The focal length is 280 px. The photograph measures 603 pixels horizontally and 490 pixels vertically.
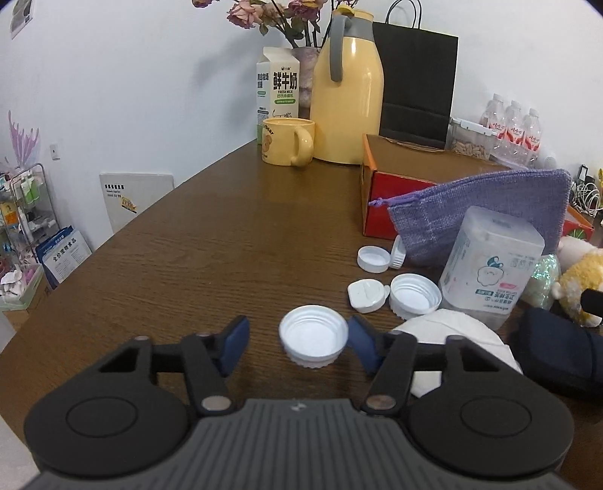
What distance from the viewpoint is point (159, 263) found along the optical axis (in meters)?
0.239

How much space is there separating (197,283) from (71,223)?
60.33 inches

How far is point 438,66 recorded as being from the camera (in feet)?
1.536

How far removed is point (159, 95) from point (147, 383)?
3.212ft

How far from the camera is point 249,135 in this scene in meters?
0.774

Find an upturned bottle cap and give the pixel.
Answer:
[313,339]

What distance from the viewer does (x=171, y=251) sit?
0.256 meters

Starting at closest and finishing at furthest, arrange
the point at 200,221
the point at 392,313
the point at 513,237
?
the point at 513,237
the point at 392,313
the point at 200,221

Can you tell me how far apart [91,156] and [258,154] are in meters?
0.929

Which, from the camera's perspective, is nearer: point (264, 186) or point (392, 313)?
point (392, 313)

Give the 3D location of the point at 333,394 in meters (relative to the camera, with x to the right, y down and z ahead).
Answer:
(0.019, 0.082, 0.146)

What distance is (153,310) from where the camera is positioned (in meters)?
0.191

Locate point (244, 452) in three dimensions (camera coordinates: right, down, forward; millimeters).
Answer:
(-11, 38, 43)

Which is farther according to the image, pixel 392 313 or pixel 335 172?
pixel 335 172

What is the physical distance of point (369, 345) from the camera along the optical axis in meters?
0.107

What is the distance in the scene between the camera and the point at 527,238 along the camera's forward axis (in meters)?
0.144

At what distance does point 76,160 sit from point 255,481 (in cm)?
145.4

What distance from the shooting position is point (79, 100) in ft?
2.583
